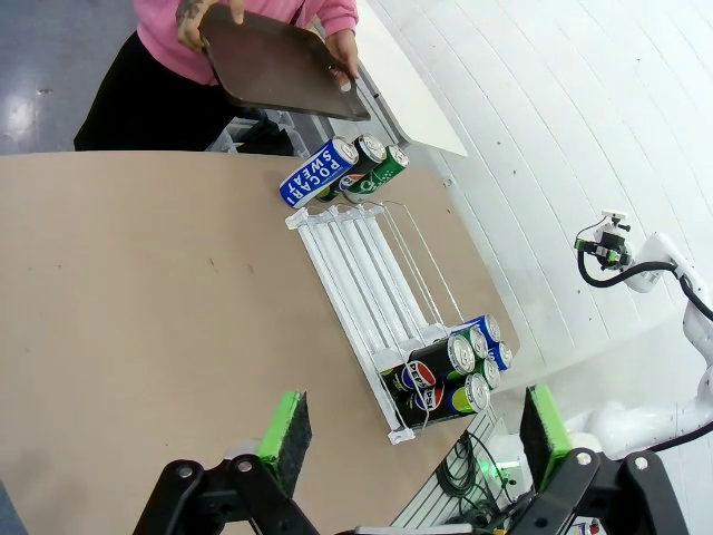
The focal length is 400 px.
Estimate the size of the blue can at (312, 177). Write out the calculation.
Physical span ≈ 13.5 cm
Edges: (285, 202), (350, 144)
Span in pixels = √((350 - 285)² + (202 - 144)²) = 87 px
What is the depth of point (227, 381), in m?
0.42
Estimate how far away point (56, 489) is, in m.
0.24
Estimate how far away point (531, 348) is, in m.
2.01
